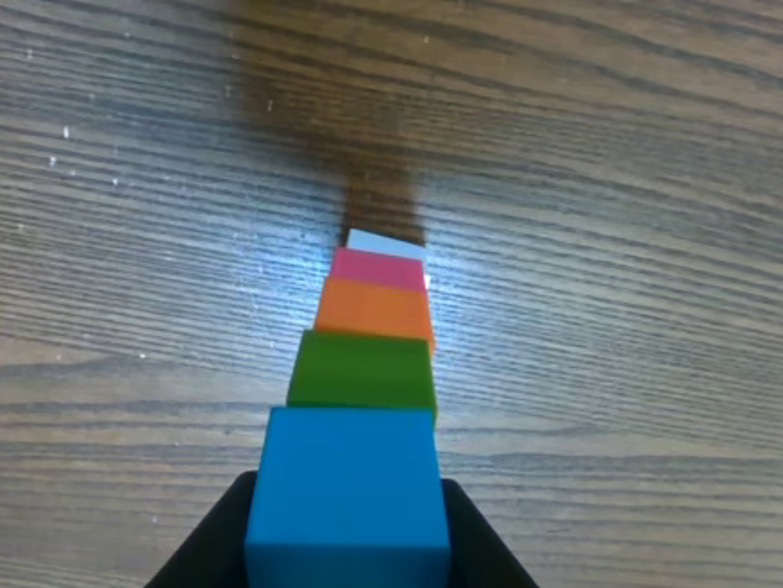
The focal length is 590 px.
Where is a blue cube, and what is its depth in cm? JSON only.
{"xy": [349, 535], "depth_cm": 7.4}
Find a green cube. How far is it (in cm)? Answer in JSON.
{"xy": [356, 369], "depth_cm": 10.7}
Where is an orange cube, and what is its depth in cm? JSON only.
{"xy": [369, 310], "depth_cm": 12.8}
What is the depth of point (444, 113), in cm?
17.5
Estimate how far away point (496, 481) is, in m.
0.235
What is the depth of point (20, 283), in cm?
20.7
